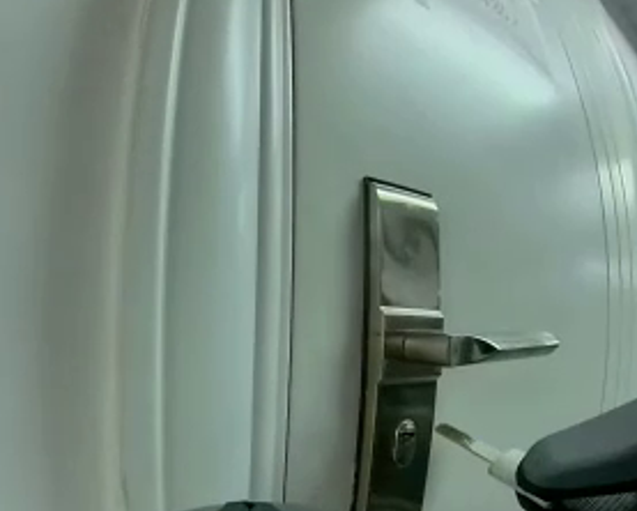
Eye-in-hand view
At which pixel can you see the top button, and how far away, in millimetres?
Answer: The camera can't see the top button from here.
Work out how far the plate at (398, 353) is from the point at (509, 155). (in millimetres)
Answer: 278 millimeters
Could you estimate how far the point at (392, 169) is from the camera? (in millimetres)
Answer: 291 millimeters
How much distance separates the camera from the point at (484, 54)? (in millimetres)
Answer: 407 millimeters
